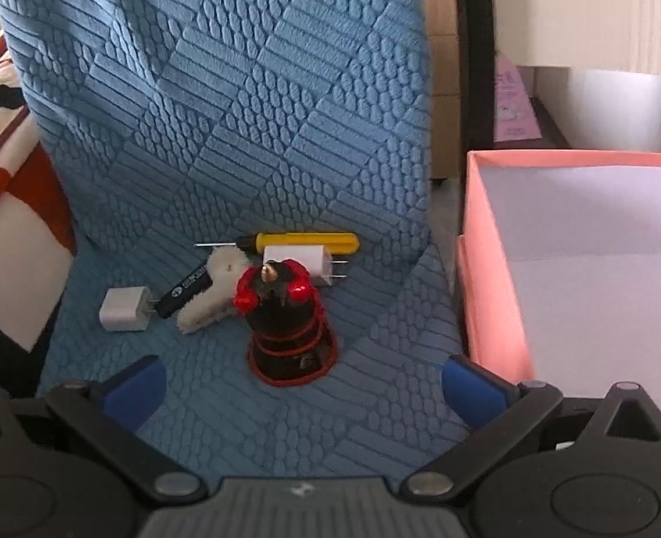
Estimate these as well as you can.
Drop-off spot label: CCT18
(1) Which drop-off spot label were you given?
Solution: The drop-off spot label is CCT18.
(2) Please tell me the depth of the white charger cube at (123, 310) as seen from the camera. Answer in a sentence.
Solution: The image puts the white charger cube at (123, 310) at a depth of 37.5 centimetres.
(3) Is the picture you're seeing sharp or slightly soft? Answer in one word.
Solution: Soft
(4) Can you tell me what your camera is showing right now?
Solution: A small pile of items, including a screwdriver, plug-in adapters and a black and red object, sits on a textured blue cloth beside an open box, with my gripper at the bottom of the view.
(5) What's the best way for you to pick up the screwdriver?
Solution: Grip it around its thick handle and keep the thin metal shaft pointed away from people.
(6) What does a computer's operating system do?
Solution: It manages the computer's hardware and lets other programs run on it.
